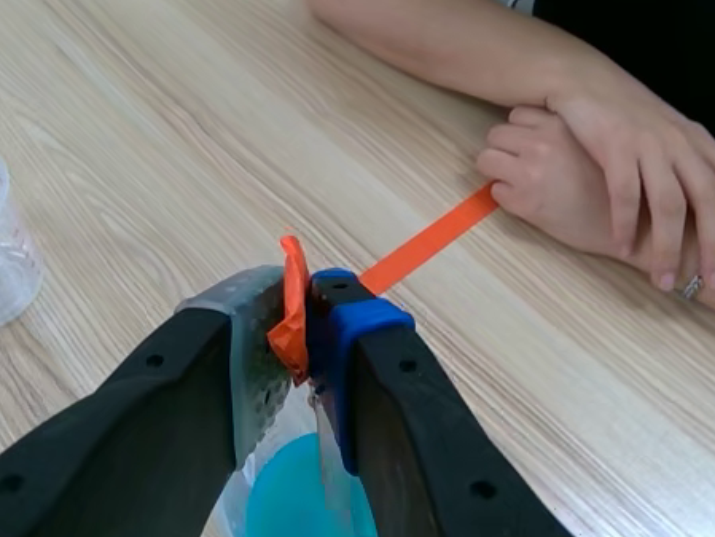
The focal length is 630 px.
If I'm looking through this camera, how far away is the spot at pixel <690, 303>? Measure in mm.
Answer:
404 millimetres
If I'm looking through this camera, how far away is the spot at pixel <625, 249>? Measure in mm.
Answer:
396 millimetres
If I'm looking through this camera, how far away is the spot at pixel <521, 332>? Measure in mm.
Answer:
387 millimetres
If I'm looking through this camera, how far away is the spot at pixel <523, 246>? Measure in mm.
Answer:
426 millimetres
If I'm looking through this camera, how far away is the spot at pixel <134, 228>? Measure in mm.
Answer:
423 millimetres
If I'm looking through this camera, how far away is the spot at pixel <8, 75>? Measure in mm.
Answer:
508 millimetres
